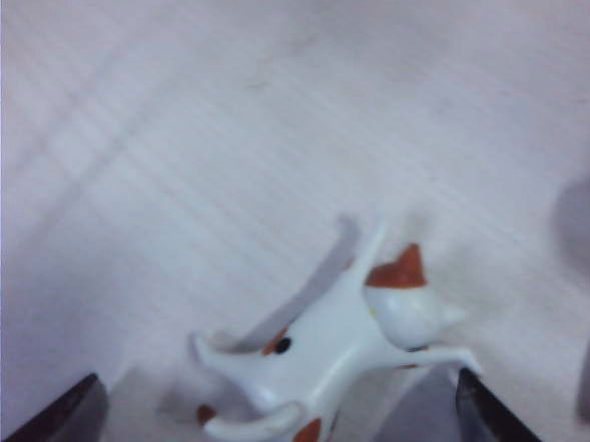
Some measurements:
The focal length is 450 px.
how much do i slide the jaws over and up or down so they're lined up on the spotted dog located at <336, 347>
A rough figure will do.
Right 1 cm, then up 0 cm.
